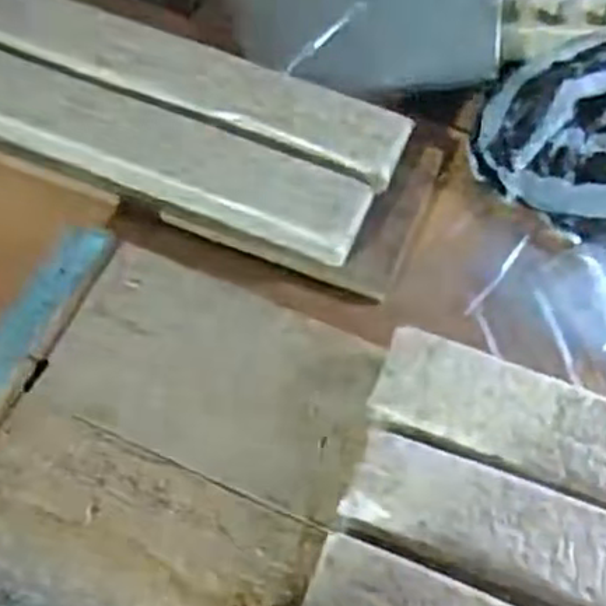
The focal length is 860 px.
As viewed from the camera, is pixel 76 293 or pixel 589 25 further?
pixel 589 25

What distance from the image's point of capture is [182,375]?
1.970 ft

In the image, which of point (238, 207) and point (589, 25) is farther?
point (589, 25)

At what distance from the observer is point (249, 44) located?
2.974 feet

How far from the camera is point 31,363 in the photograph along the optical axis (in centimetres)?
59.8

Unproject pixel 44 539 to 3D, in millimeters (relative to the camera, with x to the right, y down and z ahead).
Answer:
(-165, 151, 538)

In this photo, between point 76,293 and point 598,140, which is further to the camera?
point 598,140

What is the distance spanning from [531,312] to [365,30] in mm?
307

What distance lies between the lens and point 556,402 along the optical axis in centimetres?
57.4

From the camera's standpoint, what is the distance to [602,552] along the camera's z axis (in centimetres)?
52.6

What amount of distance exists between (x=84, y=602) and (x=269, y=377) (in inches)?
7.58

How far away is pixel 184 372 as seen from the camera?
0.60 m

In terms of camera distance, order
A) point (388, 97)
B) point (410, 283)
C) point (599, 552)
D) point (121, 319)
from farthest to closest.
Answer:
point (388, 97)
point (410, 283)
point (121, 319)
point (599, 552)

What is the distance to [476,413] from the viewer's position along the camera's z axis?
0.57 metres

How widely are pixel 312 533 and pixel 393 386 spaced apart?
0.11 meters

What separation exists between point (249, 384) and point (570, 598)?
0.808 feet

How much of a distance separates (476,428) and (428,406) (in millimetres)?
34

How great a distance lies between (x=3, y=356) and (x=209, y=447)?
6.17 inches

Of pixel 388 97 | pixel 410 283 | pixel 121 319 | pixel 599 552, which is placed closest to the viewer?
pixel 599 552

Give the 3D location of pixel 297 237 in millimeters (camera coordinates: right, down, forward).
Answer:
(-5, -50, 666)

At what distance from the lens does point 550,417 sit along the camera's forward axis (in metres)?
0.57

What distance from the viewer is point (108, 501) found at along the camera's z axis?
1.822ft

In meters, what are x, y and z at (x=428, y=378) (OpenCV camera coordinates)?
(0.084, 0.051, 0.582)
